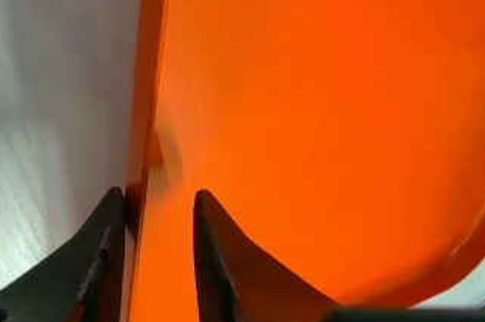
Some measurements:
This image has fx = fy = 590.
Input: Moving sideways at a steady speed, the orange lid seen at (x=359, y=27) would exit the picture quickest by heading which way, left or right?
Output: right
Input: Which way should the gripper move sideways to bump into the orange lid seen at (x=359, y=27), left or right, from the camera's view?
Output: right
